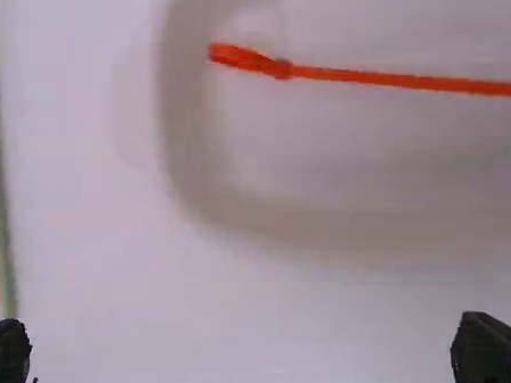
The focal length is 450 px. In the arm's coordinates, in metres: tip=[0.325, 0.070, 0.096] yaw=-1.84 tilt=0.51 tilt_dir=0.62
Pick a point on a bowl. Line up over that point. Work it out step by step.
Bowl: at (352, 174)
Where the gripper would land: (354, 214)
Offset right in the picture ≈ -0.002 m
Offset up in the picture ≈ 0.019 m
Picture right, in the arm's axes = (cos(yaw), sin(yaw)) = (cos(-1.84), sin(-1.84)) = (-0.266, -0.964)
Picture up, in the arm's axes = (-sin(yaw), cos(yaw)) = (0.964, -0.266)
Move = offset right × picture right + offset up × picture up = -0.002 × (-0.266, -0.964) + 0.019 × (0.964, -0.266) = (0.019, -0.003) m
Goal = tip + move = (0.325, 0.070) + (0.019, -0.003) = (0.344, 0.067) m
Length of the move = √(0.019² + (-0.003)²) = 0.019 m
Lined up before moving (within 0.02 m)? 0.019 < 0.02, so yes
